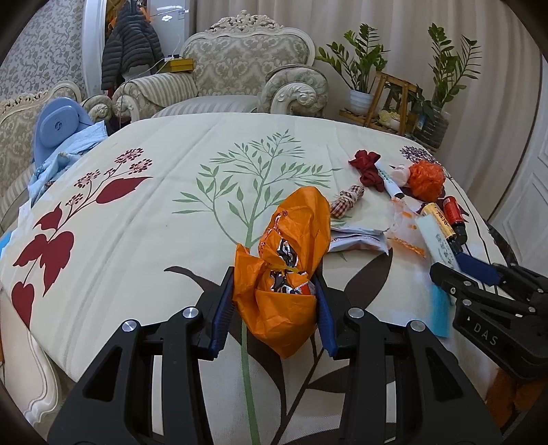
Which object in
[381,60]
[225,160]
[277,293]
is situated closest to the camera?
[277,293]

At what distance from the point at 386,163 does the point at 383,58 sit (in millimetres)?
1390

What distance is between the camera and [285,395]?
9.1cm

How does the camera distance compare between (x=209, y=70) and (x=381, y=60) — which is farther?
(x=209, y=70)

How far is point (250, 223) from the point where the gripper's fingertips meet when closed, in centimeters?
7.1

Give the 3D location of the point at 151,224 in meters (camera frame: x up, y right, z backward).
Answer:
(-0.004, -0.119, -0.181)

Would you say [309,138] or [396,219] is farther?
[309,138]

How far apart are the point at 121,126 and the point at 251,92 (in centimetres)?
96.5

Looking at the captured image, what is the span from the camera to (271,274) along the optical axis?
104 mm

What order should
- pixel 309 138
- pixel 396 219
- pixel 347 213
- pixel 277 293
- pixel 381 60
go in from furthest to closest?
pixel 381 60
pixel 309 138
pixel 347 213
pixel 396 219
pixel 277 293

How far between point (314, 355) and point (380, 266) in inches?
3.69

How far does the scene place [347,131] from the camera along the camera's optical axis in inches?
15.21

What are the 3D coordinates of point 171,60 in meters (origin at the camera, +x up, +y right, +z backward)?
(1.212, -0.775, -1.103)

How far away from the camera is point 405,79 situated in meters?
1.04

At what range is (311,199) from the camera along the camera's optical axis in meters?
0.11

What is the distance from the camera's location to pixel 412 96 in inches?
27.33

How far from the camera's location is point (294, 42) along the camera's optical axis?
1.16m

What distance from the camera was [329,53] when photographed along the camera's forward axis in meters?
0.84

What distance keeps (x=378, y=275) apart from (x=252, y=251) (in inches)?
4.15

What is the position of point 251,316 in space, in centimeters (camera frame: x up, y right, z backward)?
(-4.6, -1.1, -9.3)

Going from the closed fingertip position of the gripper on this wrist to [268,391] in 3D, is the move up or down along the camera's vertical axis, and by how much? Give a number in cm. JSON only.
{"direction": "down", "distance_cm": 6.4}

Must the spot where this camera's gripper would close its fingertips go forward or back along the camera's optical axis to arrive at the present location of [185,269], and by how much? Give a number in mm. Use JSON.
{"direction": "forward", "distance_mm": 20}

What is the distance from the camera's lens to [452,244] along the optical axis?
0.16 metres

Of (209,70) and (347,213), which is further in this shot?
(209,70)

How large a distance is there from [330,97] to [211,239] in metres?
1.60

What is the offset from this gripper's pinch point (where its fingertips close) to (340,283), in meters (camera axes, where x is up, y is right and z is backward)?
(-0.012, 0.050, -0.020)

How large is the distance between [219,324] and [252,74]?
164.2 cm
